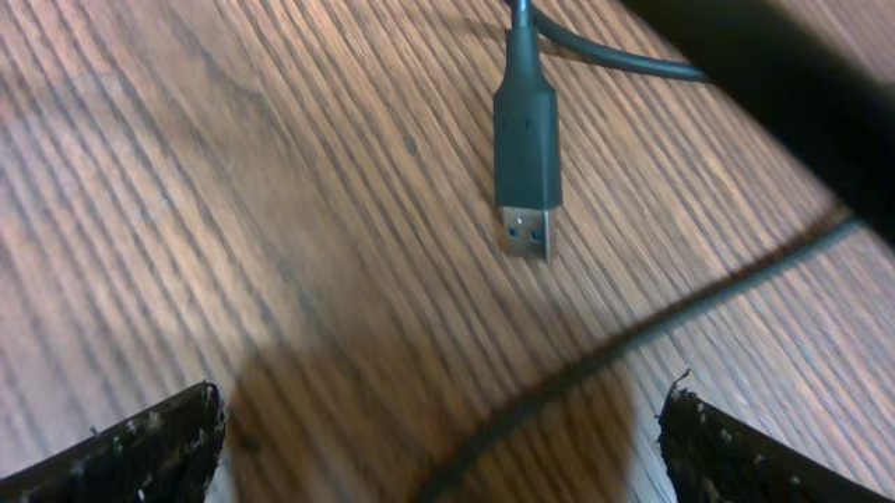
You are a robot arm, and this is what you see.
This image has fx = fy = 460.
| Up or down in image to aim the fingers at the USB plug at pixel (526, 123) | up |
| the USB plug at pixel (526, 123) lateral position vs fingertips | 19 mm to the right |
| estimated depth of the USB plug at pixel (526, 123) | 105 mm |
